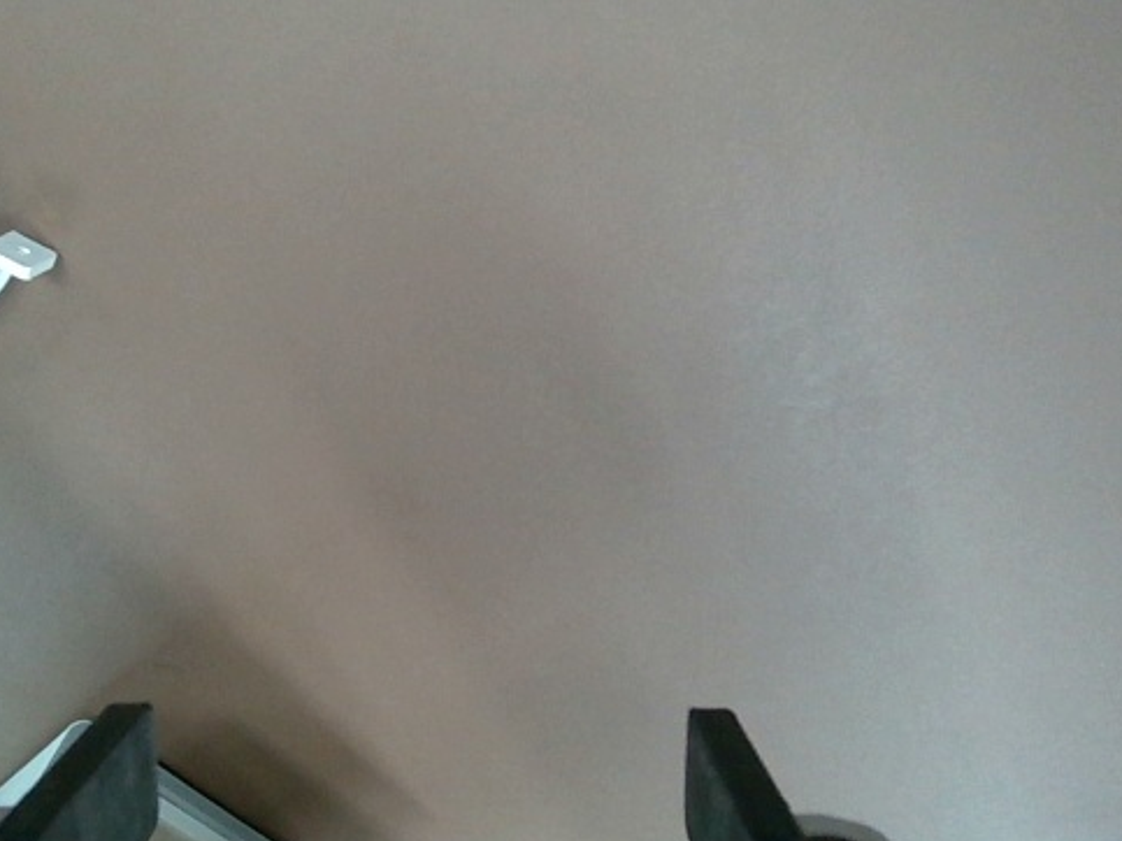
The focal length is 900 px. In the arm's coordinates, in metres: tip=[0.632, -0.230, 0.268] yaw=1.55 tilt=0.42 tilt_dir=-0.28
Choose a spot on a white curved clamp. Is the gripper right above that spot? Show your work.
White curved clamp: at (8, 256)
Going straight down, the gripper lands at: (519, 266)
Offset right in the picture ≈ -0.233 m
Offset up in the picture ≈ 0.006 m
Picture right, in the arm's axes = (cos(yaw), sin(yaw)) = (cos(1.55), sin(1.55)) = (0.021, 1.000)
Picture up, in the arm's axes = (-sin(yaw), cos(yaw)) = (-1.000, 0.021)
Move = offset right × picture right + offset up × picture up = -0.233 × (0.021, 1.000) + 0.006 × (-1.000, 0.021) = (-0.011, -0.233) m
Target = tip + move = (0.632, -0.230) + (-0.011, -0.233) = (0.621, -0.463) m
Distance to move = √((-0.011)² + (-0.233)²) = 0.233 m
Lined up (within 0.02 m)? 0.233 ≥ 0.02, so no
